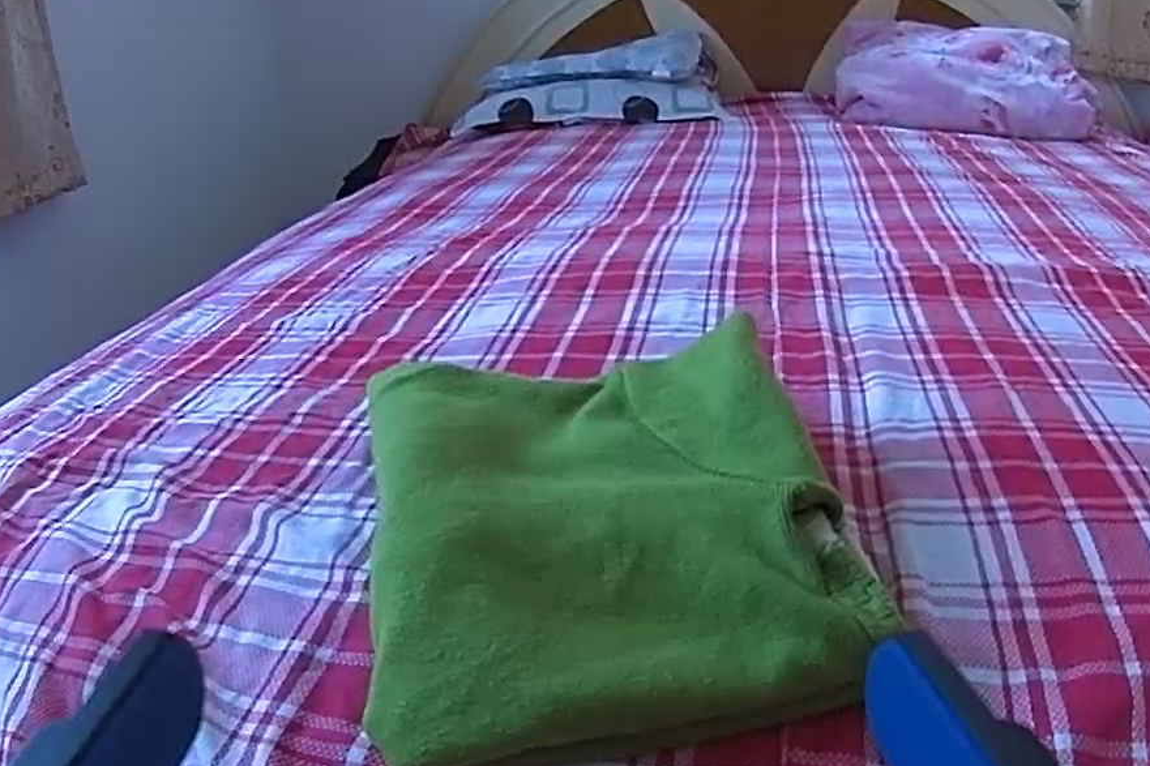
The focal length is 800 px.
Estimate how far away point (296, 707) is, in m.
0.314
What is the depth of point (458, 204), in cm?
112.3
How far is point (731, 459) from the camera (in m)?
0.353
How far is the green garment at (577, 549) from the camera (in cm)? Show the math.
Real size ≈ 19.8 cm
Edges: (368, 582), (842, 508)
Size in pixels = √((842 - 368)² + (582 - 508)²) = 480 px
Depth = focal length × real size / size in pixels = 800 × 19.8 / 480 = 33.0 cm
